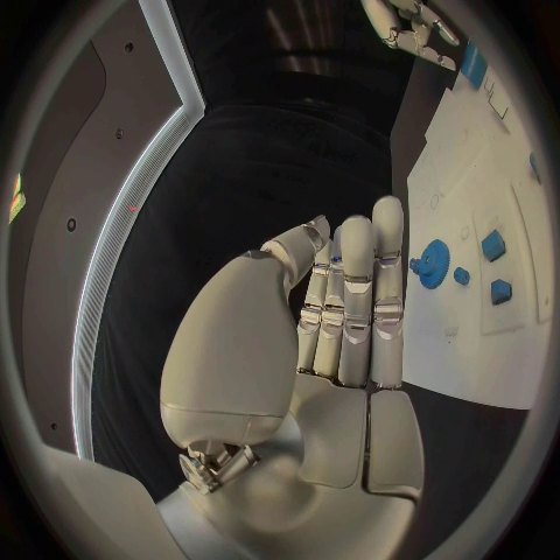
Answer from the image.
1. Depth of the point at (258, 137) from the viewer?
83.9 centimetres
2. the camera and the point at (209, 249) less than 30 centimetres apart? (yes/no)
No
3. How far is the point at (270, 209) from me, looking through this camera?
72.7 centimetres
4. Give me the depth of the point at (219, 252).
71.2 centimetres
